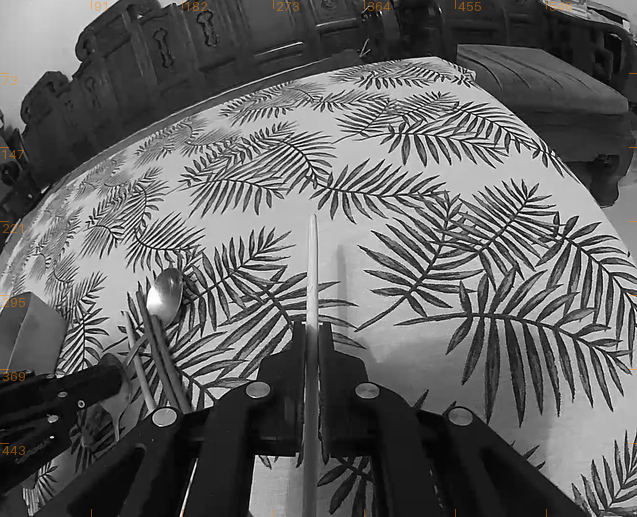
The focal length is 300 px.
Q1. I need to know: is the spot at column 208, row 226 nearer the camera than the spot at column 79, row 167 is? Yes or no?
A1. yes

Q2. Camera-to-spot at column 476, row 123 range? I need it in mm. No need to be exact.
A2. The camera is 267 mm from the spot at column 476, row 123.

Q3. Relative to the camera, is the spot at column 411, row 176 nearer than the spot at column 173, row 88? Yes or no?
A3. yes

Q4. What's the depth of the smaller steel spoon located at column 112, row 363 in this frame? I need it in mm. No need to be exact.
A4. Somewhere near 178 mm.

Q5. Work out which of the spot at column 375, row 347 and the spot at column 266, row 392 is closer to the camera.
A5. The closer one is the spot at column 266, row 392.

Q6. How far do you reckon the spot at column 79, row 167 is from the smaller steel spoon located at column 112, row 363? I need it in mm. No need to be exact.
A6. Estimated: 1639 mm.

